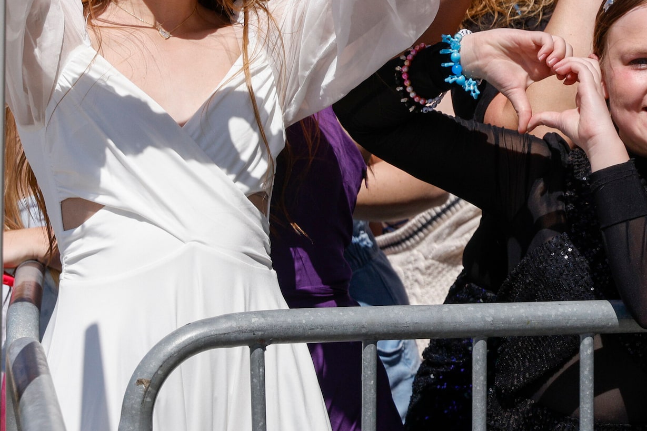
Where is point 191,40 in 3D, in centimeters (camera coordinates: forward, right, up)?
(230, -22, 29)

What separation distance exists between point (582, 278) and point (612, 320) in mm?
185

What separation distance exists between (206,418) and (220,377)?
0.21ft

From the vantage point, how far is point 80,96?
6.95ft

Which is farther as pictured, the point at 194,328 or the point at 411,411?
the point at 411,411

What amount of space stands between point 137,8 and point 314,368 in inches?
26.3

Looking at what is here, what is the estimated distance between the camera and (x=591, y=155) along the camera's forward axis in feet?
6.58

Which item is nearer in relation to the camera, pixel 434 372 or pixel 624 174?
pixel 624 174

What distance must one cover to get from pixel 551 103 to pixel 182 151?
0.73 meters

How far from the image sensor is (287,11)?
2271 mm

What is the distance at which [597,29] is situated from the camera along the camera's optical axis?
2.25 m

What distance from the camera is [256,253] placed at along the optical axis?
2.17 meters

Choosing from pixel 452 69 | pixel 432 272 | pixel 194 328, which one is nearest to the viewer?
pixel 194 328

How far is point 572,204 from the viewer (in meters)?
2.18

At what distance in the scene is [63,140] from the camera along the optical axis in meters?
2.13

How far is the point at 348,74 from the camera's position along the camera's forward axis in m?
2.19

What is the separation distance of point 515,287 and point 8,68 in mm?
840

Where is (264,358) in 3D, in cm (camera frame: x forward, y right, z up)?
(193, -8, -20)

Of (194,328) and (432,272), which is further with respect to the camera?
(432,272)

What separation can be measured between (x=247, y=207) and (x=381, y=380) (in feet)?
2.09

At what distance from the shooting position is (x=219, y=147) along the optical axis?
216 centimetres

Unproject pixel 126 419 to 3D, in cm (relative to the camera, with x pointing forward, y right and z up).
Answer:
(186, -26, -27)

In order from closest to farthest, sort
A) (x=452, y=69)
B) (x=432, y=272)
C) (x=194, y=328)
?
(x=194, y=328) < (x=452, y=69) < (x=432, y=272)
